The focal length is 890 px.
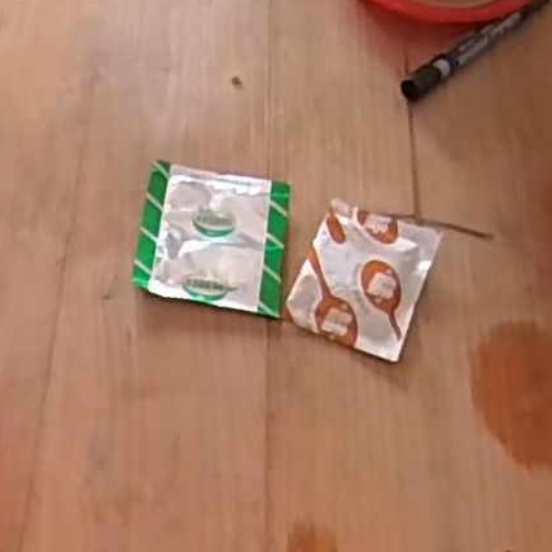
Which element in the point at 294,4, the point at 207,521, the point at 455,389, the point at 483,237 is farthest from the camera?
the point at 294,4

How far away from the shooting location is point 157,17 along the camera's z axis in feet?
1.74

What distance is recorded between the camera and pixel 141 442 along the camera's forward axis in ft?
1.31

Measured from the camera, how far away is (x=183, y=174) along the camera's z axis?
47.1 cm

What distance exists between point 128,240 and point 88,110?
8.7 cm

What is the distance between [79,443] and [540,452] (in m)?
0.21

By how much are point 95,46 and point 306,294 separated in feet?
0.65

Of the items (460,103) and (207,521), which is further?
(460,103)

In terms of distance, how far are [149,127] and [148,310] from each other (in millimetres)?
113

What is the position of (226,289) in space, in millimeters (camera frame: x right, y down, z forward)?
(-25, 7, 441)

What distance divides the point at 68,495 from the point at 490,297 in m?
0.23

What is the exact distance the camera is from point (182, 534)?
0.38 m

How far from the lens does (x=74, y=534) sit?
1.228ft

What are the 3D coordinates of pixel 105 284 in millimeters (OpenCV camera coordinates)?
(-85, 4, 435)

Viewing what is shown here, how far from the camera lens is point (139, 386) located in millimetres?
413

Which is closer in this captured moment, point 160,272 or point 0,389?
point 0,389

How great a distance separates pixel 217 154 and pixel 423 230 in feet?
0.39

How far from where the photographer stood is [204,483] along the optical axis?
393mm

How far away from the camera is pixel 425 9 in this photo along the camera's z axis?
56.0 cm

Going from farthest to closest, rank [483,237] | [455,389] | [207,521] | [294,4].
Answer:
[294,4]
[483,237]
[455,389]
[207,521]

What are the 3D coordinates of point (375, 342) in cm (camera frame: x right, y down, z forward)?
(4.8, 3.3, 43.7)

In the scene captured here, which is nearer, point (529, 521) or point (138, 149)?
point (529, 521)

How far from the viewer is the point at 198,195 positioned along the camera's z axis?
0.47m
